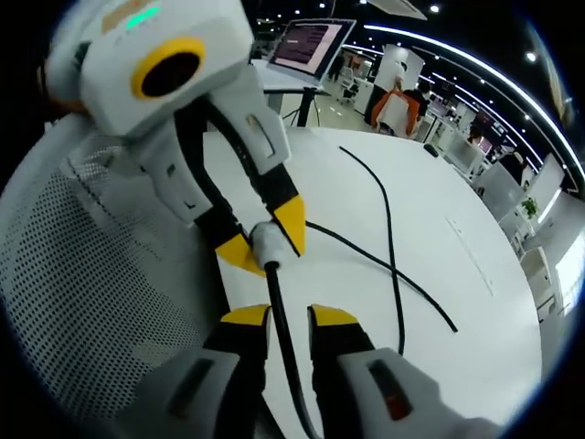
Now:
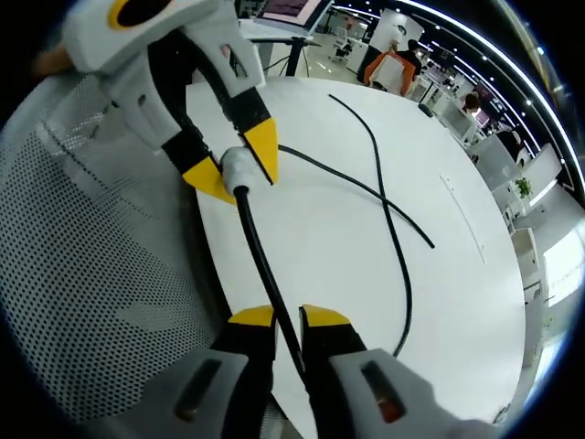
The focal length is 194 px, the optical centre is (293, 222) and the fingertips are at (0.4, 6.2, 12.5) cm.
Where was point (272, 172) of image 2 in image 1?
[300, 247]
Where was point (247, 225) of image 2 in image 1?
[275, 299]
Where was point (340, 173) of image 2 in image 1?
[353, 244]
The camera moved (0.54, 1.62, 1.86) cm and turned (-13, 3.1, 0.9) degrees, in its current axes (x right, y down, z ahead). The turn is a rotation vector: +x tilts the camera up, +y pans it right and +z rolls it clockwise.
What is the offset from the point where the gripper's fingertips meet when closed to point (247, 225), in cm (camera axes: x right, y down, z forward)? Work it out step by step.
In image 1: (275, 299)
Lens distortion: too large to triangulate
Estimated depth ≈ 9.6 cm
Right of the camera = (x - centre x) · depth / focal length = (247 - 293) · 9.6 / 194 = -2.3 cm
Down from the camera = (y - centre y) · depth / focal length = (225 - 222) · 9.6 / 194 = 0.1 cm
Offset = (right, down, depth) - fingertips = (-2.3, 0.1, 9.6) - (0.4, 6.2, 12.5) = (-2.7, -6.1, -2.9) cm
Between the fingers? no
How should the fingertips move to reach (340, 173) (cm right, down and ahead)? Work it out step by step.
In image 1: (353, 244)
Lens distortion: too large to triangulate
Estimated depth ≈ 29.7 cm
Right of the camera ≈ 7.5 cm
Down from the camera ≈ -7.8 cm
Offset = (right, down, depth) - fingertips = (7.5, -7.8, 29.7) - (0.4, 6.2, 12.5) = (7.1, -14.0, 17.2) cm
Between the fingers? no
